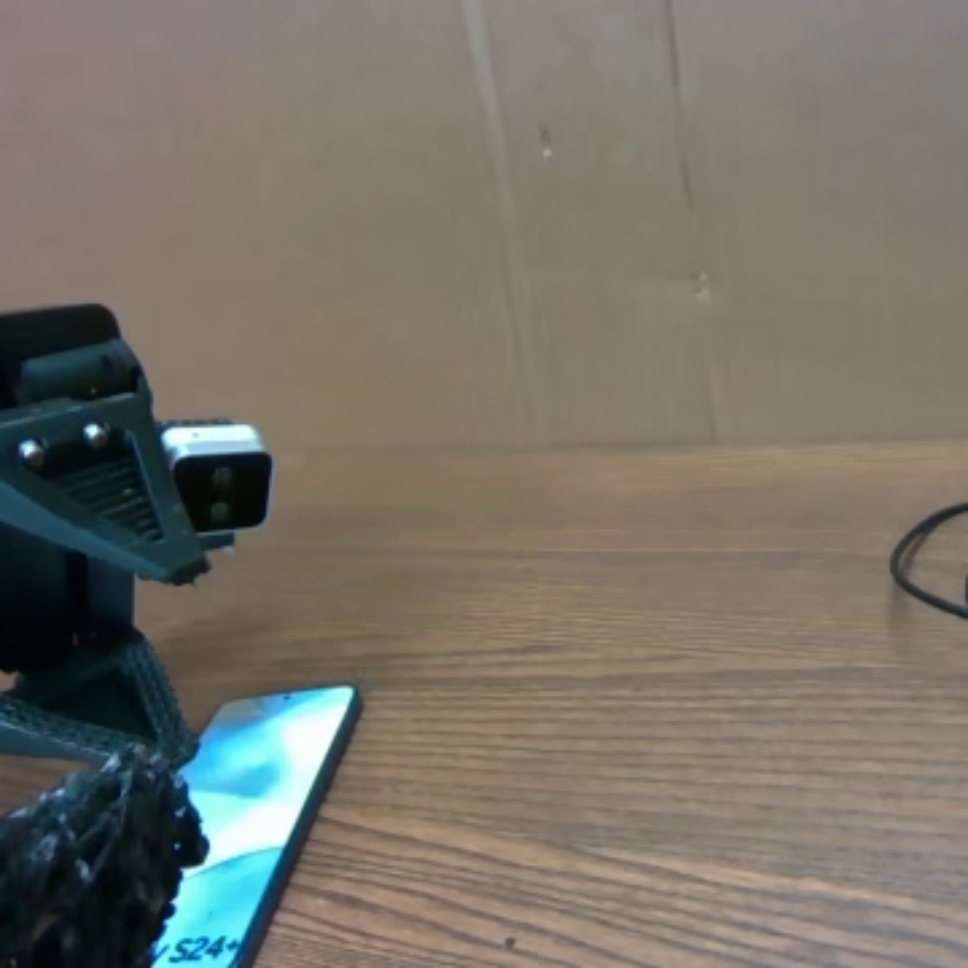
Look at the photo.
Query: Compute the lateral displacement of the phone near column 275, row 740 from the center of the fingertips. Roughly is fine. Tell me briefly.
Result: Around 6 in left.
